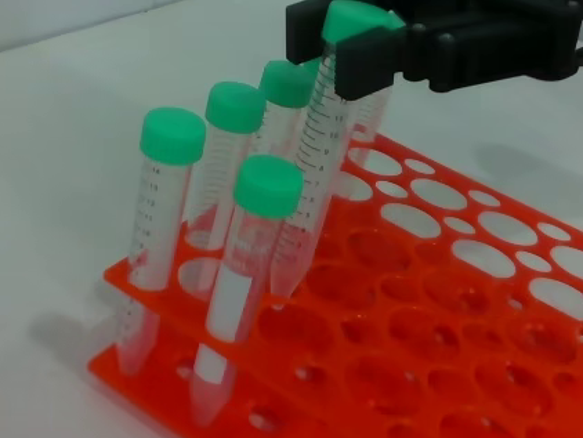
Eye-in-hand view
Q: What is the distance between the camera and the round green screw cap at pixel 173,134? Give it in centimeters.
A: 25.4
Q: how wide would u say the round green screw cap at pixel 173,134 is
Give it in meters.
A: 0.018
